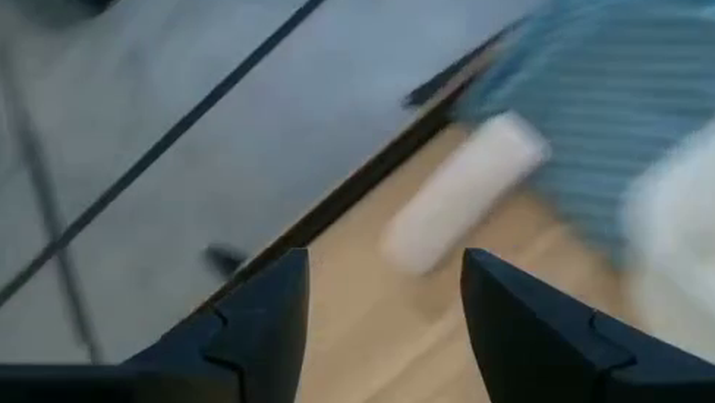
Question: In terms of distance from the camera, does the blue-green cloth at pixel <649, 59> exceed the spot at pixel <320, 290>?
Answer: no

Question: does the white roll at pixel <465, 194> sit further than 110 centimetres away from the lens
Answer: no

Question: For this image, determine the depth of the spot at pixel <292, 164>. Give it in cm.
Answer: 172.3

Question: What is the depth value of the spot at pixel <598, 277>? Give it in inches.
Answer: 15.9

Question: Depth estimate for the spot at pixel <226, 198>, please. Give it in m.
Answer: 1.780

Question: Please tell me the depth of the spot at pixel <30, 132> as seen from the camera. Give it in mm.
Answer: 2459

